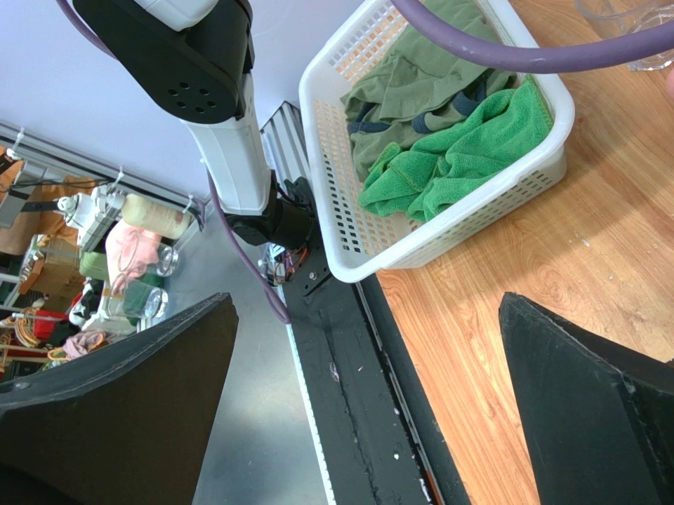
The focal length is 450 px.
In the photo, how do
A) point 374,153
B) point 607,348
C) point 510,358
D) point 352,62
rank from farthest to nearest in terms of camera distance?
point 352,62 > point 374,153 > point 510,358 > point 607,348

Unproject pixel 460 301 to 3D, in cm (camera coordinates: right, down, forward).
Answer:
(12.9, 5.0, 46.0)

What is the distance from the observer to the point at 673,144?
35.2 centimetres

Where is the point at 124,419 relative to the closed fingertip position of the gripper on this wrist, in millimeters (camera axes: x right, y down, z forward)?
(-49, 14, -63)

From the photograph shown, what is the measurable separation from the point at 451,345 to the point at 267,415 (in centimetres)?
30.6

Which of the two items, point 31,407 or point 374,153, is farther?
point 374,153

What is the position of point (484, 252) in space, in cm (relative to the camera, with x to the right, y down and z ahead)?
(15.2, 0.0, 45.6)

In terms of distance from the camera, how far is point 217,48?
329 millimetres

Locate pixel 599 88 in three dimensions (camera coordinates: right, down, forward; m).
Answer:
(0.251, -0.157, 0.413)

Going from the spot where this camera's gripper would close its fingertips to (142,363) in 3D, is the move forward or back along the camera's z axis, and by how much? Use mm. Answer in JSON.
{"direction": "back", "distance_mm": 56}

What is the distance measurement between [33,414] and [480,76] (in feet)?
1.56

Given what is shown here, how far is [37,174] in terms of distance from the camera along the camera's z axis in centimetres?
84.1

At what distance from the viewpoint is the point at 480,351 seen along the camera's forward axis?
0.43 metres

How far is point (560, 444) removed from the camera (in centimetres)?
9.8

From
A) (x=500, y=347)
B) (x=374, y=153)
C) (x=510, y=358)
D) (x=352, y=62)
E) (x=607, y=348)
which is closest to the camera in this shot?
(x=607, y=348)

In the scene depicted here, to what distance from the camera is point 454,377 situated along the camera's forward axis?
439 millimetres

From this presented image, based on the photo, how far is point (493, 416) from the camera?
0.40 m

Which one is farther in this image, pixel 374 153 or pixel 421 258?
pixel 374 153

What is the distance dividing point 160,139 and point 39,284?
12.407ft

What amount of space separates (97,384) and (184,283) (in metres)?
0.91

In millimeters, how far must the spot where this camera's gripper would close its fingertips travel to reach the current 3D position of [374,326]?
401

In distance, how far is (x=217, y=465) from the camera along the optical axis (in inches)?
26.78

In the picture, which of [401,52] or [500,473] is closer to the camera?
[500,473]

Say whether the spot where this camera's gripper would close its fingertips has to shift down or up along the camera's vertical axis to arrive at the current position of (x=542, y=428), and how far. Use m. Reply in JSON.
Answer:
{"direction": "down", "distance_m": 0.027}

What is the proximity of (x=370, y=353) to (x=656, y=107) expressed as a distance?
374mm

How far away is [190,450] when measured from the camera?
0.12 m

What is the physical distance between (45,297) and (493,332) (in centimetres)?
437.2
